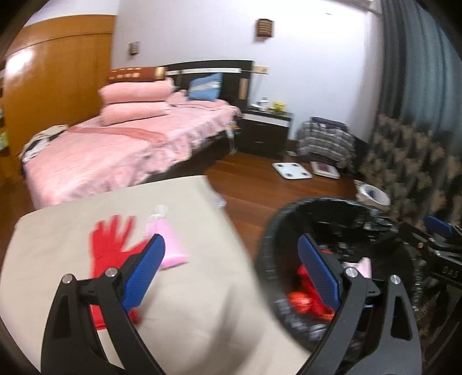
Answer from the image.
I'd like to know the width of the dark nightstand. Maybe 19.0 in.
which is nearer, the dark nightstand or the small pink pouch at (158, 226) Closer: the small pink pouch
